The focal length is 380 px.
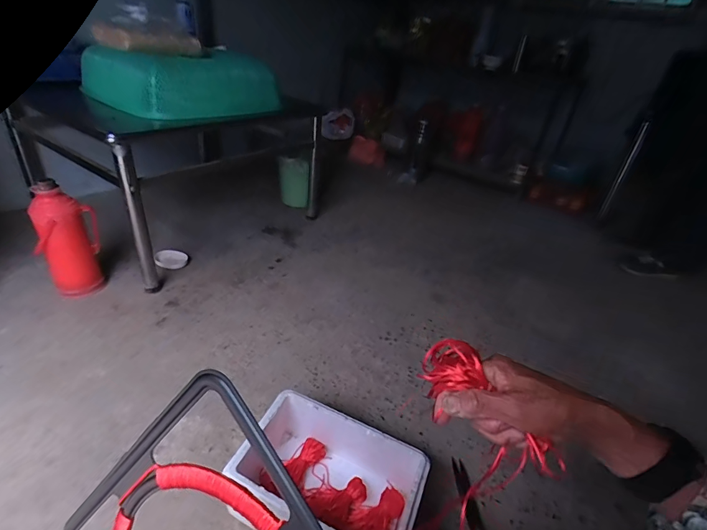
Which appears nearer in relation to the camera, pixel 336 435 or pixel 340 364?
pixel 336 435

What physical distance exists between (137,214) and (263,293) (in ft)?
1.581

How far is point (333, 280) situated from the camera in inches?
58.18

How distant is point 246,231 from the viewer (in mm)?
1758

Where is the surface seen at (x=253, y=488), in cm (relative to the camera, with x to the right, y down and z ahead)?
(-17.4, 38.8, 65.6)

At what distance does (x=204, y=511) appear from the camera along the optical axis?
0.766 meters

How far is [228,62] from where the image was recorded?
1410mm

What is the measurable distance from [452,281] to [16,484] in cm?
147.3

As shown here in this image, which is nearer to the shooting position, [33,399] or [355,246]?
[33,399]

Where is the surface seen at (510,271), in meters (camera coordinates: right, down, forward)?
(0.743, 0.031, 1.792)

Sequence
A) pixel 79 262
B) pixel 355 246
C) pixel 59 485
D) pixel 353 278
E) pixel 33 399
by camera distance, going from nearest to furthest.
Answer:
pixel 59 485, pixel 33 399, pixel 79 262, pixel 353 278, pixel 355 246

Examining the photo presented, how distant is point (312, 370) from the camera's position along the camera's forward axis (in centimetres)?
109.6

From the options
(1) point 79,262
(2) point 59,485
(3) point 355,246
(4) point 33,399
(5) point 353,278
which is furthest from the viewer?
(3) point 355,246

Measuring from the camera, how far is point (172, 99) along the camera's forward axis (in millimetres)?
1291

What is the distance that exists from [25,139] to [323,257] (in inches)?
50.85

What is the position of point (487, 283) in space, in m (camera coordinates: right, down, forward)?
(0.602, 0.085, 1.696)

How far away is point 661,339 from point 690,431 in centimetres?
37.7

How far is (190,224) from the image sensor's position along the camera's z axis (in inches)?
70.81

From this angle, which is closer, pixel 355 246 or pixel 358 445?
pixel 358 445

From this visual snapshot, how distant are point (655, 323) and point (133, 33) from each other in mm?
2113

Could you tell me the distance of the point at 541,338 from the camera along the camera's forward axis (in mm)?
1427

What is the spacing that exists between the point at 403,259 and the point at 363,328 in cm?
48.3

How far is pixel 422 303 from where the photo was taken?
4.746 ft
